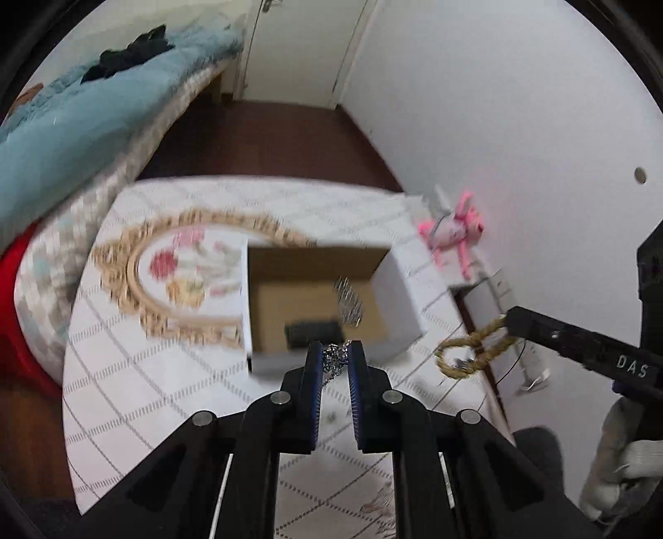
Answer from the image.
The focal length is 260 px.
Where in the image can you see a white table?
[137, 373]
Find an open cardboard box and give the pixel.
[397, 290]
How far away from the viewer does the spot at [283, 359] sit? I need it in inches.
8.2 inches
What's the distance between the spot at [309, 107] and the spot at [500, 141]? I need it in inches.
70.3 inches
